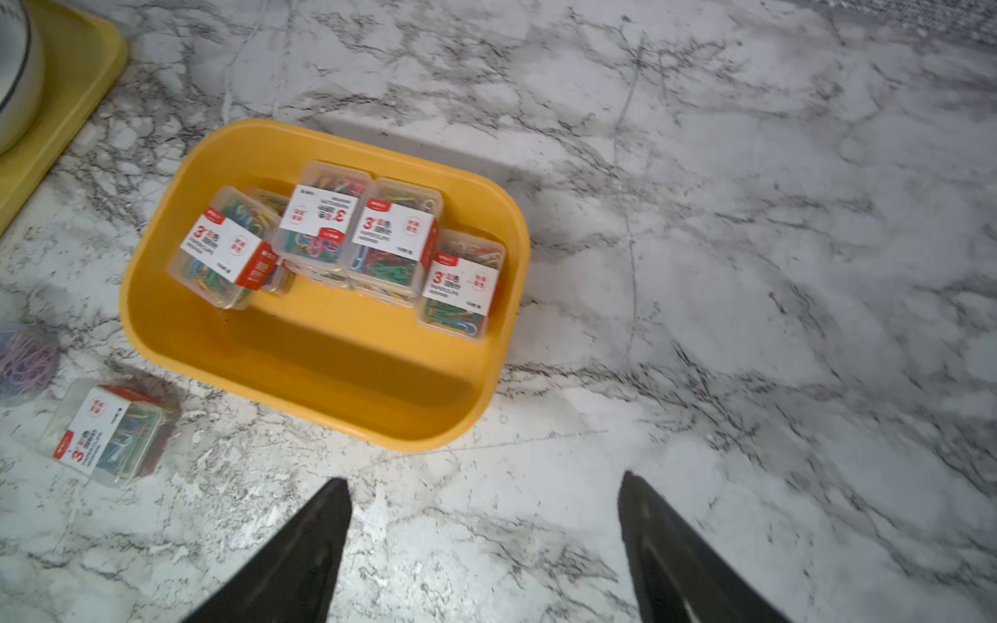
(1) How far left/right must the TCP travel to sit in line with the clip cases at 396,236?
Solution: That's 6.2 cm to the left.
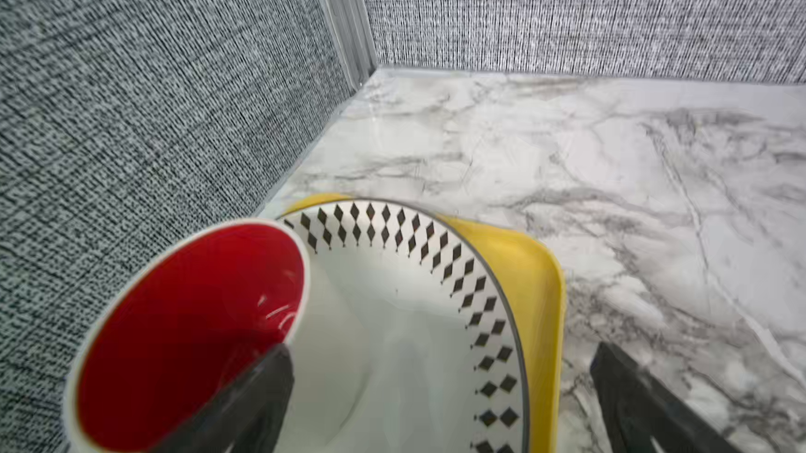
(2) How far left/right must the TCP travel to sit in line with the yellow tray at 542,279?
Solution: That's 6.6 cm to the right.
